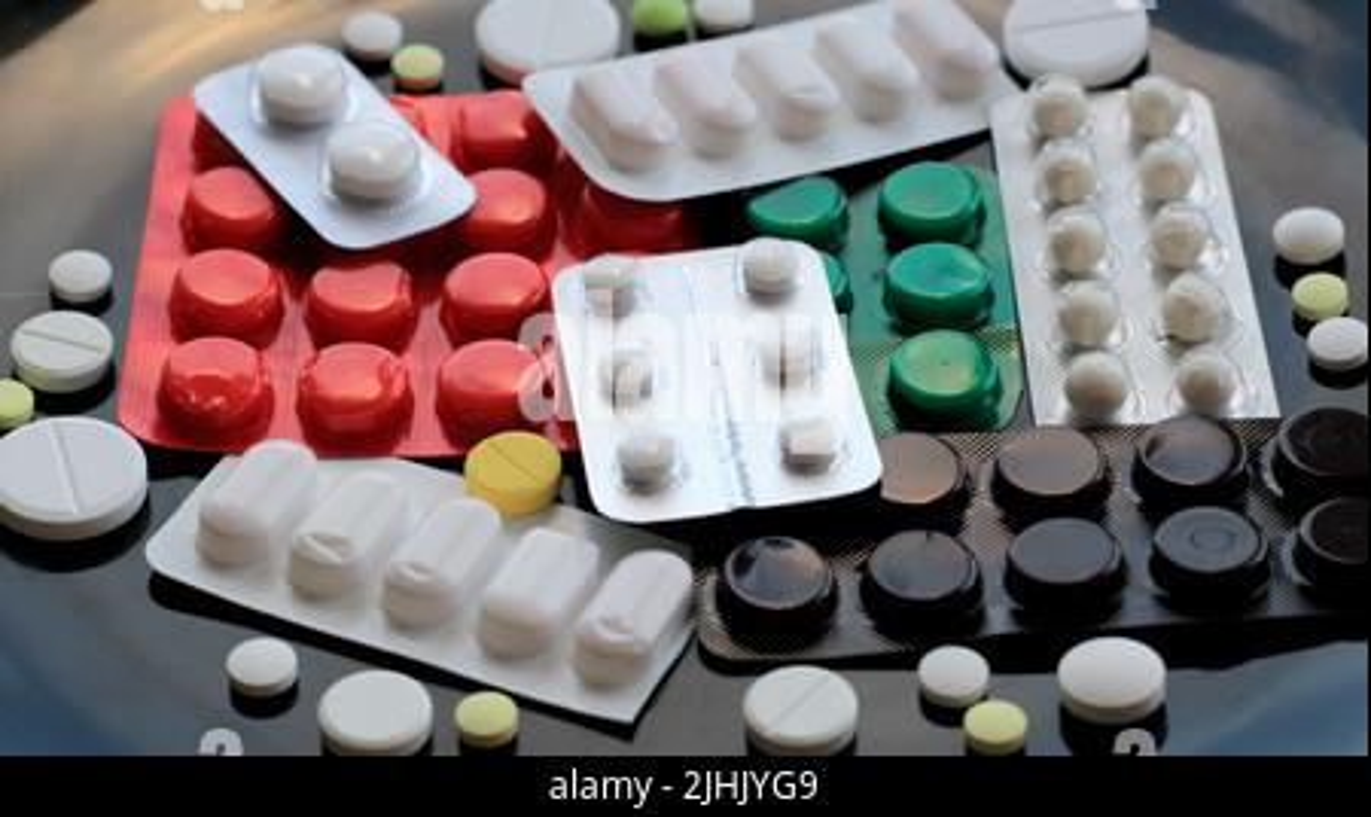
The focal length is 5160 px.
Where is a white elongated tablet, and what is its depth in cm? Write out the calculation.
Location: (632, 617)
Endpoints: (586, 681), (677, 556)
Size in the image = sqrt((677 - 586)^2 + (681 - 556)^2) = 155 px
Actual size ≈ 2.4 cm
Distance from the camera = focal length * actual size / size in the image = 5160 * 2.4 / 155 = 79.9 cm
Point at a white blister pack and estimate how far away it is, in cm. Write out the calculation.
Location: (440, 577)
Endpoints: (178, 510), (683, 638)
Size in the image = sqrt((683 - 178)^2 + (638 - 510)^2) = 521 px
Actual size ≈ 8.3 cm
Distance from the camera = focal length * actual size / size in the image = 5160 * 8.3 / 521 = 82.2 cm
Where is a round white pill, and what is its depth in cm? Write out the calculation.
Location: (376, 714)
Endpoints: (321, 717), (431, 714)
Size in the image = sqrt((431 - 321)^2 + (717 - 714)^2) = 110 px
Actual size ≈ 1.7 cm
Distance from the camera = focal length * actual size / size in the image = 5160 * 1.7 / 110 = 79.7 cm
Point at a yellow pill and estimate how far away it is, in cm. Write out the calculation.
Location: (513, 474)
Endpoints: (467, 470), (559, 474)
Size in the image = sqrt((559 - 467)^2 + (474 - 470)^2) = 92 px
Actual size ≈ 1.5 cm
Distance from the camera = focal length * actual size / size in the image = 5160 * 1.5 / 92 = 84.1 cm
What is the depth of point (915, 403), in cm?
84.8
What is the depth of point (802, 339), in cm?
84.8
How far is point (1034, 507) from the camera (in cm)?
82.5
